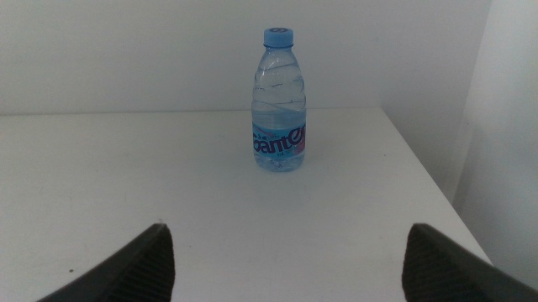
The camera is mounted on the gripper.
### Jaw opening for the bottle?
5.9 centimeters

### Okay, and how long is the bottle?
16.5 centimeters

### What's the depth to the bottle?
41.7 centimeters

